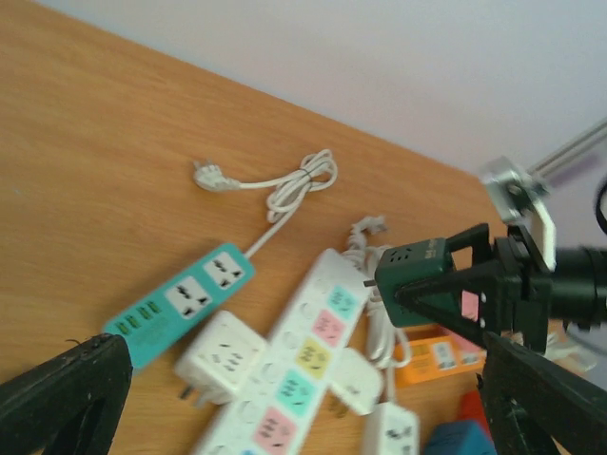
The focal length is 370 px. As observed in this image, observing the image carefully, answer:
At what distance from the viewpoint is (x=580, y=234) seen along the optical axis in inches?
30.78

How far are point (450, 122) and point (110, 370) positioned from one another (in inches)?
30.59

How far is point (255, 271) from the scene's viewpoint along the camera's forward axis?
448 millimetres

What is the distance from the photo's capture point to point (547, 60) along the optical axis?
63.8 centimetres

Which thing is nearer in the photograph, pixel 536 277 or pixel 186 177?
pixel 536 277

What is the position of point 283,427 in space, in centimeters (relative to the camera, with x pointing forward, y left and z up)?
(34.0, 1.8, -18.4)

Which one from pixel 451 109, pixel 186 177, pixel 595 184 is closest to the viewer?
pixel 186 177

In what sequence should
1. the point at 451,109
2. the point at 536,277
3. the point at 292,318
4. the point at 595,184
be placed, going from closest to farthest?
the point at 536,277 → the point at 292,318 → the point at 451,109 → the point at 595,184

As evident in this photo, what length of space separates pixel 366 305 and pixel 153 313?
0.27m

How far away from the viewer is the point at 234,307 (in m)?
0.41

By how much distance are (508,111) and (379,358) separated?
574 mm

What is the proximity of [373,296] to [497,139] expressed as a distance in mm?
519

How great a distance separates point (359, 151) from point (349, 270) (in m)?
0.29

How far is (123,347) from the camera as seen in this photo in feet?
0.31

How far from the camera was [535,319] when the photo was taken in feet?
0.82

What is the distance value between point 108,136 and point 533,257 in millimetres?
457

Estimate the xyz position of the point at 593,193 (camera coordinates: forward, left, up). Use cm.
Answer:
(77.9, -60.9, 7.2)

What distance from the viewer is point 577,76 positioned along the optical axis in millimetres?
671

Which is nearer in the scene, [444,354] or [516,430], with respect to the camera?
[516,430]

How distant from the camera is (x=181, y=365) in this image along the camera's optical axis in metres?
0.32

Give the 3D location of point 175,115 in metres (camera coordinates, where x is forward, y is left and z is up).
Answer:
(0.515, 0.178, 0.157)

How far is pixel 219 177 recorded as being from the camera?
18.17 inches

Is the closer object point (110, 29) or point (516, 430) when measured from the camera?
point (516, 430)
